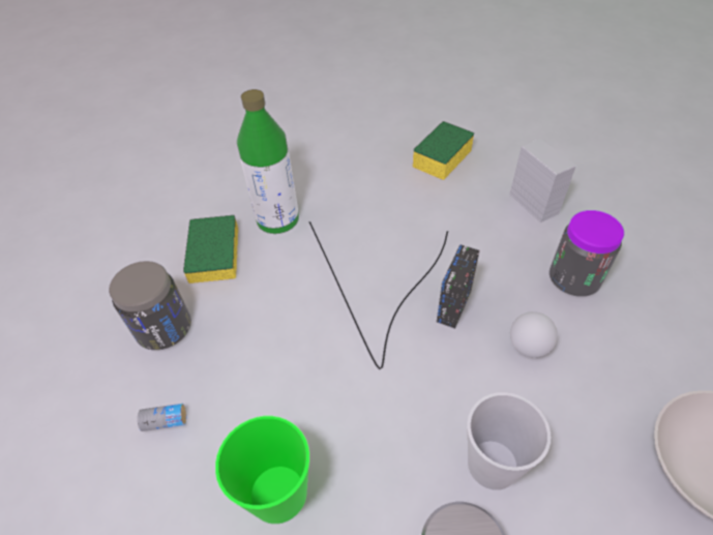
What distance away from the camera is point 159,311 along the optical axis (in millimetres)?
653

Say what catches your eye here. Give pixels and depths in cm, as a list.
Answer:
- battery [161,417]: 62.0 cm
- bottle [266,167]: 74.0 cm
- box [457,286]: 64.9 cm

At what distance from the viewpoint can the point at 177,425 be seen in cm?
62.7

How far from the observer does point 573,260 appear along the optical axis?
69.4 cm

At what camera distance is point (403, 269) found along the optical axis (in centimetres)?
78.4

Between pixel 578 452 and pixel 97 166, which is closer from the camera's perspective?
pixel 578 452

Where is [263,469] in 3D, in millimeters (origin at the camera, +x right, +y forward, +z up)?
(-103, 591, -224)

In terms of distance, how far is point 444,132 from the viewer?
92.7cm

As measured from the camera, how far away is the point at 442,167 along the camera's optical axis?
2.909 feet

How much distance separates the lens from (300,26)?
1.28 m

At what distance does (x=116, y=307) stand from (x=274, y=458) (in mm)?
267

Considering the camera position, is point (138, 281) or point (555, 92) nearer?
point (138, 281)

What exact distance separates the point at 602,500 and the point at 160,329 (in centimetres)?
54.6

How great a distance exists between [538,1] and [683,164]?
0.63m

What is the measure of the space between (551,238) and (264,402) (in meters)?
0.48

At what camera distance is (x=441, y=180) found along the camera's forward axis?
908 mm

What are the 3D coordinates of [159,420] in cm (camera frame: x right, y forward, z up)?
(-22.8, 62.0, -17.8)
